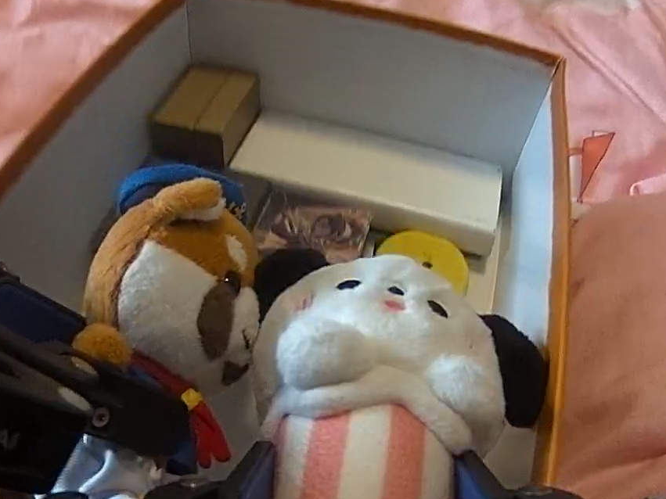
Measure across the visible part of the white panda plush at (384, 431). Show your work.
Physical span: about 5.7 cm
Opposite edges: (261, 426), (497, 436)
Apparent span = sqrt((497 - 261)^2 + (436 - 426)^2) = 236 px
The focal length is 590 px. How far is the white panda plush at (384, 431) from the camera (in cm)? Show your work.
Depth = focal length * physical span / apparent span = 590 * 5.7 / 236 = 14.2 cm
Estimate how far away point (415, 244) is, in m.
0.324
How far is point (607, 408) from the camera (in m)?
0.229
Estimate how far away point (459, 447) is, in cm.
13.3
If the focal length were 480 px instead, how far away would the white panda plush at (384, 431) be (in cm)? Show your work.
Depth = focal length * physical span / apparent span = 480 * 5.7 / 236 = 11.6 cm
